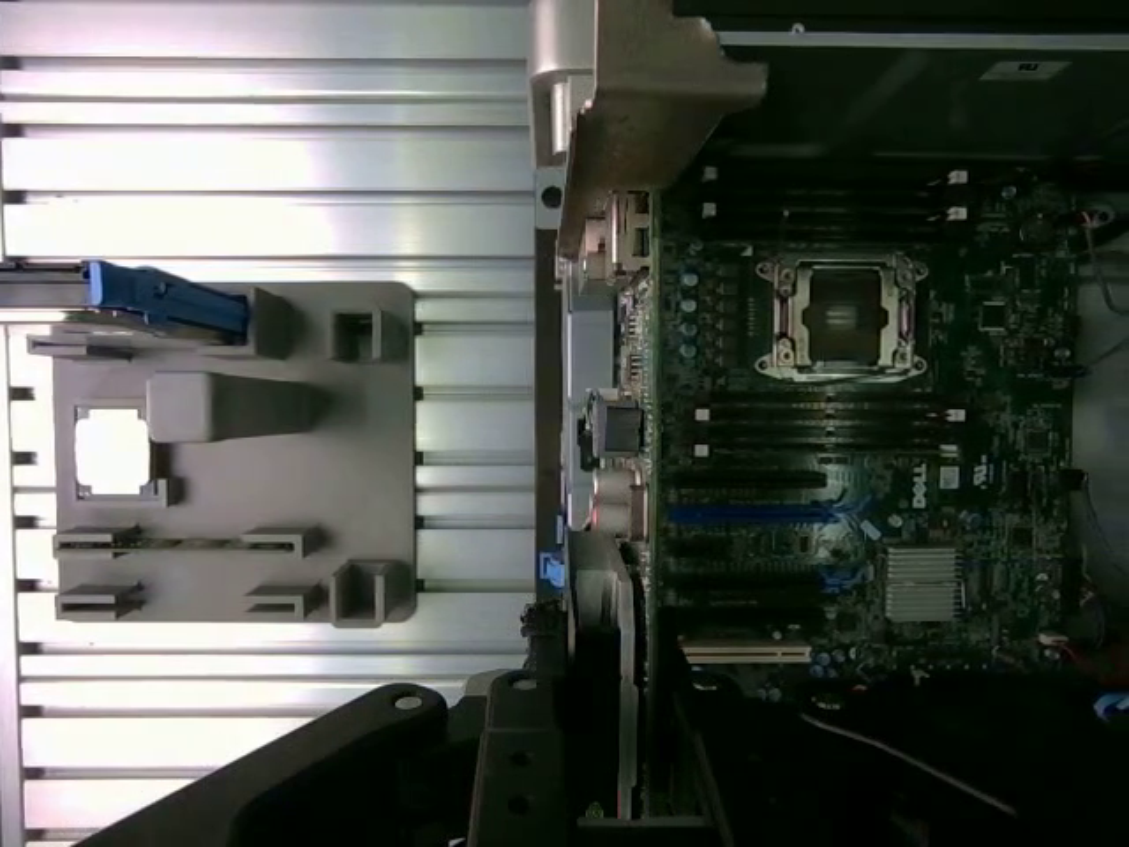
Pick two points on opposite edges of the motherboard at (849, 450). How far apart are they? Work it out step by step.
Physical size ≈ 30.0 cm
Edges: (848, 678), (851, 174)
Size in pixels = √((851 - 848)² + (678 - 174)²) = 504 px
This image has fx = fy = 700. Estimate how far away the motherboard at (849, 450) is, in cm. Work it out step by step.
Distance from the camera = focal length · physical size / size in pixels = 700 · 30.0 / 504 = 41.7 cm
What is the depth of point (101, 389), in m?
0.418
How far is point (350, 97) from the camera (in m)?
0.419
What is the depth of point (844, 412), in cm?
41.0
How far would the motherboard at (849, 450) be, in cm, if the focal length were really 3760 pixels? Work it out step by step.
Distance from the camera = focal length · physical size / size in pixels = 3760 · 30.0 / 504 = 223.8 cm
